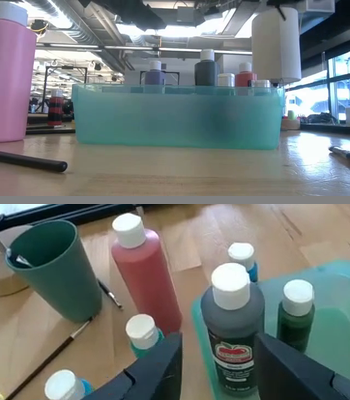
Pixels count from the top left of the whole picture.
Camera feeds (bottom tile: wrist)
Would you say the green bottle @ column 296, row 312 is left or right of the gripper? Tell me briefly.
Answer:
Right for the green bottle @ column 296, row 312.
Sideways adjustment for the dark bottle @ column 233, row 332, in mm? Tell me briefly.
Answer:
23 millimetres right to line up with the dark bottle @ column 233, row 332.
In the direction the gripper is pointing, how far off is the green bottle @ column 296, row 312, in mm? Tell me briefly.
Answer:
It's 167 millimetres.
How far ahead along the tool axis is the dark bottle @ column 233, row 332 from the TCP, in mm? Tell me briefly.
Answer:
113 millimetres more.
